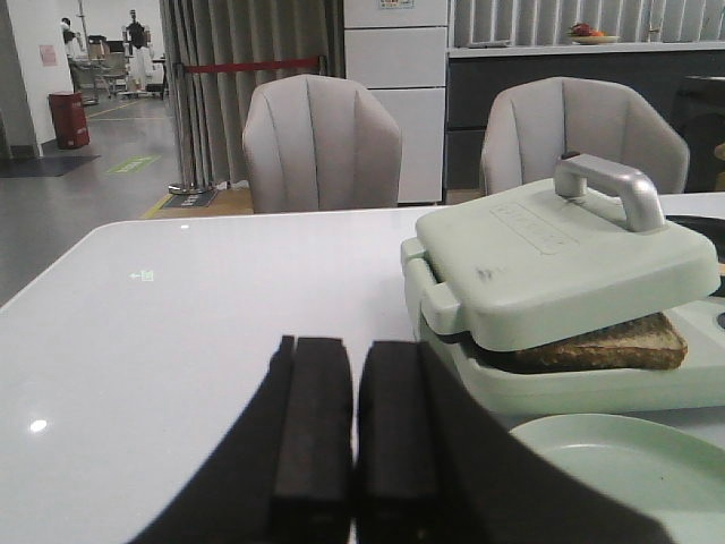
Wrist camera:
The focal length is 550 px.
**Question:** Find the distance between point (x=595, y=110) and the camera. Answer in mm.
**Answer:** It's 1391 millimeters away.

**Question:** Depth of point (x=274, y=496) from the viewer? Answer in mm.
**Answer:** About 72 millimeters from the camera.

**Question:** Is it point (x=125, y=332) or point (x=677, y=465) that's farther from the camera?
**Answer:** That would be point (x=125, y=332).

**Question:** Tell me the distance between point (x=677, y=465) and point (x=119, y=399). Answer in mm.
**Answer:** Straight line: 400 millimeters.

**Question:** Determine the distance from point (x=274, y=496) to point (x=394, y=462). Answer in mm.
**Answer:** About 19 millimeters apart.

